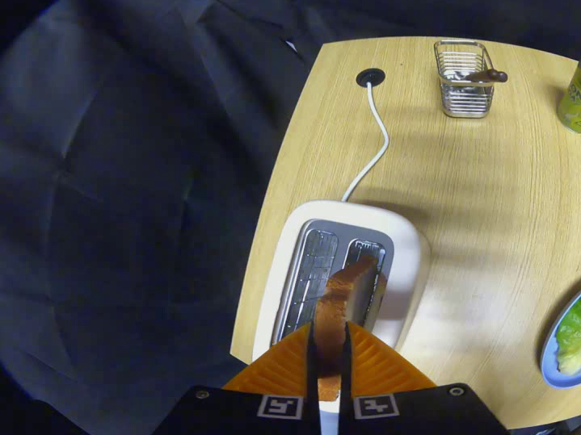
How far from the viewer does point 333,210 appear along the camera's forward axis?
0.219 m

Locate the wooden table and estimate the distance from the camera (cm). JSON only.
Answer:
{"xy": [502, 185], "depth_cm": 26.7}

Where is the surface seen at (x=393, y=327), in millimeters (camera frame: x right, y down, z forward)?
(75, 95, 172)

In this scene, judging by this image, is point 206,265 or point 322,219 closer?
point 322,219

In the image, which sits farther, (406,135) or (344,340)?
(406,135)

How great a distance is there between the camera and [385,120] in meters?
0.385

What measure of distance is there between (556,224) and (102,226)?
2.929 ft

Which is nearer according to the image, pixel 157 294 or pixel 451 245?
pixel 451 245

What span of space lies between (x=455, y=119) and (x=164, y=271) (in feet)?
2.656

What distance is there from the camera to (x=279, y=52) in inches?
26.12

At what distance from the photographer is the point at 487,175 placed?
281 mm

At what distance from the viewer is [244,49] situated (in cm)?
61.6

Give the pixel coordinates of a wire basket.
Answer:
[465,78]

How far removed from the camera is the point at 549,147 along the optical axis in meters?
0.226

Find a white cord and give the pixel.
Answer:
[386, 142]

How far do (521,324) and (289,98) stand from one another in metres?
0.922

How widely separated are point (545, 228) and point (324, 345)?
330mm

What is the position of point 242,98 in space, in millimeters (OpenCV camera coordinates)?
(-157, -413, 723)

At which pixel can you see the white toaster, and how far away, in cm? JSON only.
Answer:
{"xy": [408, 258], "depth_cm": 17.7}

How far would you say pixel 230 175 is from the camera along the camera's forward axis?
0.829 m

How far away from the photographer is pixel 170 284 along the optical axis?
72.4 centimetres
